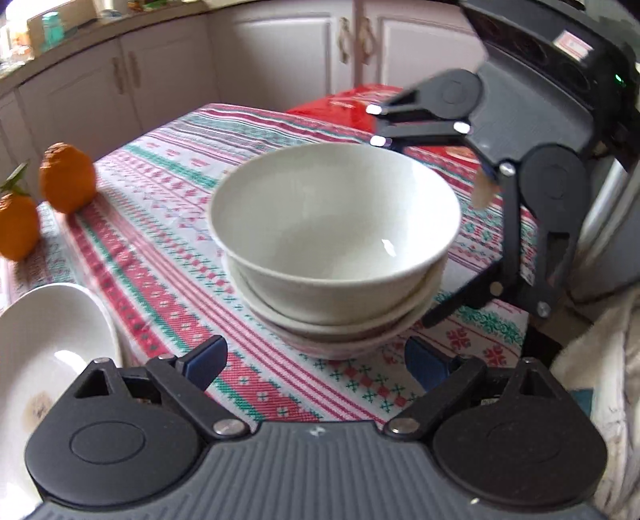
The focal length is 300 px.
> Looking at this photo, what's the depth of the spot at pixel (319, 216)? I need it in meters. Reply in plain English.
The spot at pixel (319, 216) appears at a camera distance of 0.172 metres.
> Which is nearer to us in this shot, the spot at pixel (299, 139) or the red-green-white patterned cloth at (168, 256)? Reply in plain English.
Weighing the spot at pixel (299, 139) against the red-green-white patterned cloth at (168, 256) for camera distance, the nearer is the red-green-white patterned cloth at (168, 256).
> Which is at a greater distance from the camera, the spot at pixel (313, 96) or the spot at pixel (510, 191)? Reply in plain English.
Of the spot at pixel (313, 96) and the spot at pixel (510, 191), the one with the larger depth is the spot at pixel (313, 96).
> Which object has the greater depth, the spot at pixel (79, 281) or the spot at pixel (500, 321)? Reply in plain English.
Comparing the spot at pixel (79, 281) with the spot at pixel (500, 321), the object at greater depth is the spot at pixel (79, 281).
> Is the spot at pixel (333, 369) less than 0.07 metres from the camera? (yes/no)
no
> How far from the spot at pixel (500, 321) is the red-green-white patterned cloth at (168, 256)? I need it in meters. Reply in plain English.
In the real scene, the red-green-white patterned cloth at (168, 256) and the spot at pixel (500, 321) are separated by 0.259 metres, point to point.
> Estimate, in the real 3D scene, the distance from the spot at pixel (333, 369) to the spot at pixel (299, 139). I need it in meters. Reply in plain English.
Measured point to point, the spot at pixel (333, 369) and the spot at pixel (299, 139) are 0.304 metres apart.
